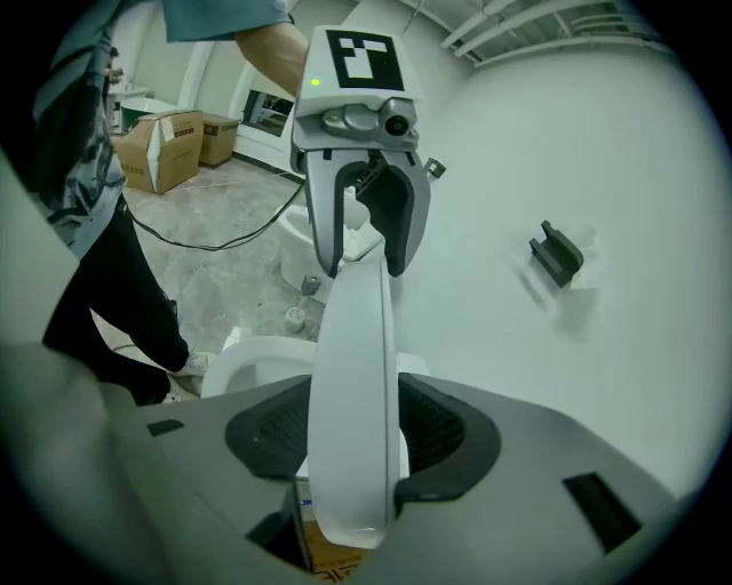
how far is the surface at [334, 208] from the surface at [406, 277] in real life
1) 100.3 cm
2) 28.1 cm
3) 53.1 cm
1) 100.3 cm
What is the distance between the camera and the surface at [406, 277]?
1) 107.3 cm
2) 74.0 cm
1) 107.3 cm
Figure out whether the surface at [392, 305] or the surface at [334, 208] is nearer the camera.
1) the surface at [392, 305]
2) the surface at [334, 208]
2) the surface at [334, 208]
Relative to the camera, is the surface at [430, 243] nearer than the surface at [424, 182]?
1) No
2) Yes
1) No
Work out how far the surface at [240, 359] is from the camera's viewpoint.
1) 10.4 cm
2) 36.0 cm
3) 66.8 cm
4) 19.4 cm
2) 36.0 cm
What's the distance from my viewpoint to the surface at [458, 215]?
1) 47.4 cm
2) 83.4 cm
3) 15.3 cm
4) 26.9 cm
2) 83.4 cm
